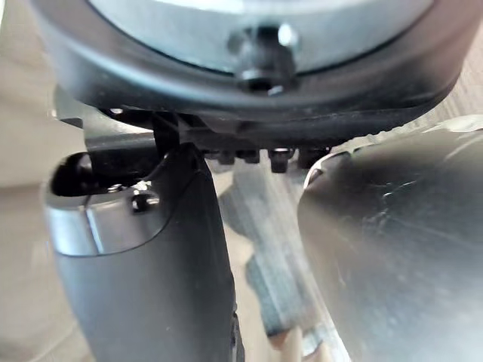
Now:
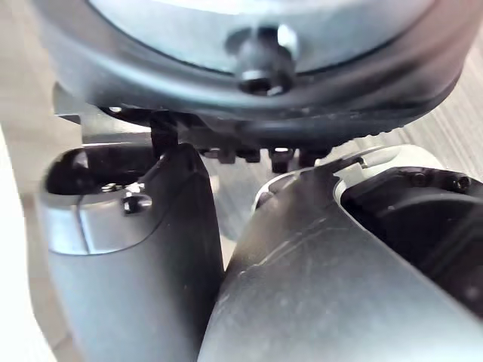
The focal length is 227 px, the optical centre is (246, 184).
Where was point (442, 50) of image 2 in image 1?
on the gripper
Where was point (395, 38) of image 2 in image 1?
on the gripper
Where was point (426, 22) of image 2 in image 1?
on the gripper
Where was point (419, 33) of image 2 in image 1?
on the gripper
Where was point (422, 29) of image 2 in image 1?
on the gripper
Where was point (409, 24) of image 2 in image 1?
on the gripper
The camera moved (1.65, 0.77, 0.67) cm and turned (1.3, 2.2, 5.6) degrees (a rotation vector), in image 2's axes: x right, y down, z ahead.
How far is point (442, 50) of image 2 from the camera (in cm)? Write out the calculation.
In image 1: it moves with the camera, so can't triangulate
Estimated depth ~ 3.9 cm
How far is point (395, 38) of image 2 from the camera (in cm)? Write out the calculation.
In image 1: it moves with the camera, so can't triangulate
Estimated depth ~ 3.5 cm
